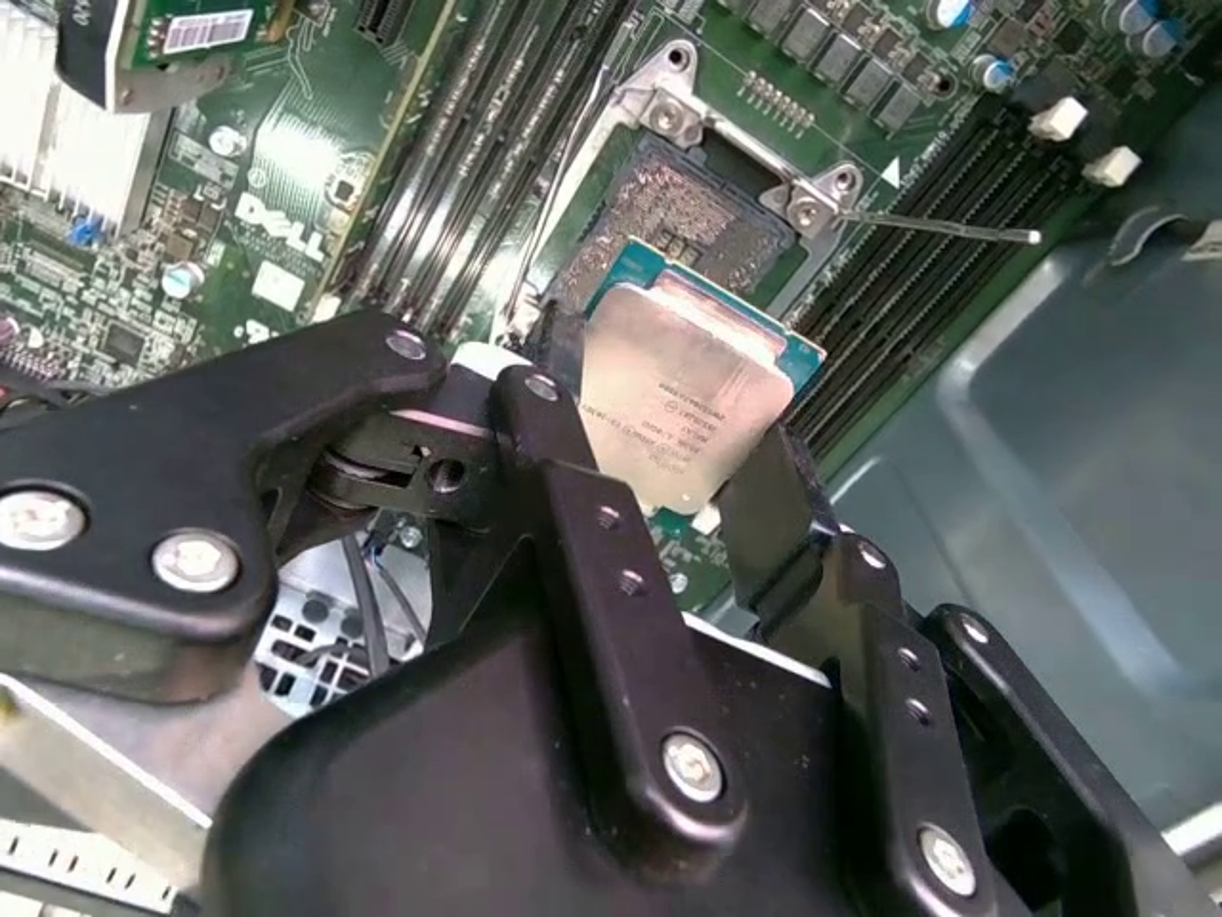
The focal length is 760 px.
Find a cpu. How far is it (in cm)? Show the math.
Position in the image: (686, 398)
Edge pixels: (583, 332), (757, 441)
Size in pixels = √((757 − 583)² + (441 − 332)²) = 205 px
Physical size ≈ 4.1 cm
Distance from the camera = focal length × physical size / size in pixels = 760 × 4.1 / 205 = 15.2 cm
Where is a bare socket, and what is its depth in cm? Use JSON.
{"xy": [688, 214], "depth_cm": 21.1}
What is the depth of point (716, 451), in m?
0.15
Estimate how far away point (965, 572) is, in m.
0.19
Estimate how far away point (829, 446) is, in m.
0.25
